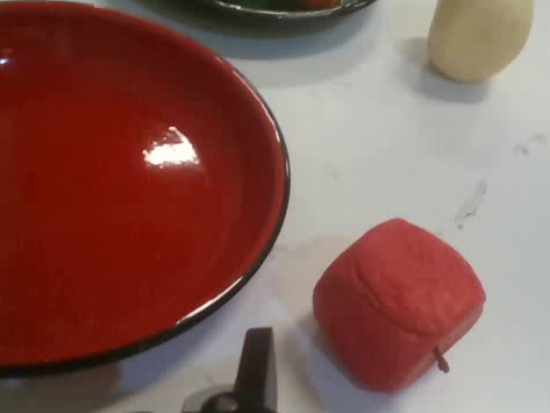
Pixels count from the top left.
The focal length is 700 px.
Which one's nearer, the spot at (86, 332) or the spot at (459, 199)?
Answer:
the spot at (86, 332)
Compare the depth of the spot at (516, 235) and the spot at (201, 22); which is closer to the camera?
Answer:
the spot at (516, 235)
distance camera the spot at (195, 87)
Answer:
42.6 cm
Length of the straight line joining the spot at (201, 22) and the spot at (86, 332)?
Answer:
25.9 cm
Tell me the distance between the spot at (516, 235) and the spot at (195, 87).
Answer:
21.3 cm
